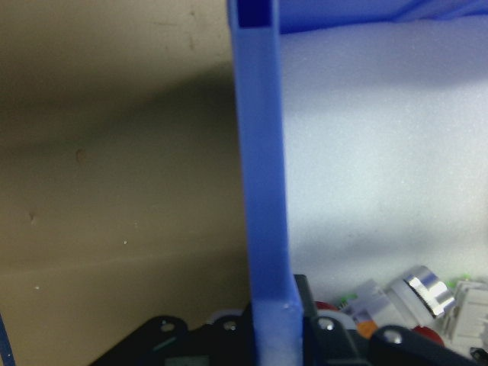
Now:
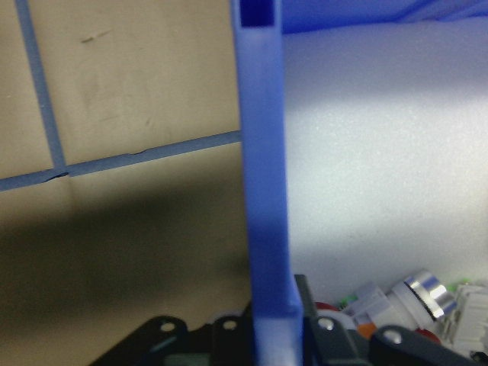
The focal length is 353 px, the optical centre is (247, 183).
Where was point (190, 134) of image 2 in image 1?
out of view
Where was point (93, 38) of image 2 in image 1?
out of view
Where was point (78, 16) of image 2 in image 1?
out of view
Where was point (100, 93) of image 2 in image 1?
out of view
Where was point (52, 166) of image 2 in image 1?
out of view
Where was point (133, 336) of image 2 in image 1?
on the gripper
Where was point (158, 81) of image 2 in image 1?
out of view
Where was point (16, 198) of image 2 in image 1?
out of view
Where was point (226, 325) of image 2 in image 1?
on the gripper
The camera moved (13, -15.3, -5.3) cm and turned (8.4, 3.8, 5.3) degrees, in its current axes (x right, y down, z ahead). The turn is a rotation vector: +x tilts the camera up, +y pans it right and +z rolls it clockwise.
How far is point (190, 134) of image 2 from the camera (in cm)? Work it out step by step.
Match in image 1: out of view, so can't triangulate
Depth: about 30.3 cm
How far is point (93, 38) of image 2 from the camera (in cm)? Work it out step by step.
Match in image 1: out of view, so can't triangulate
Depth: about 29.0 cm
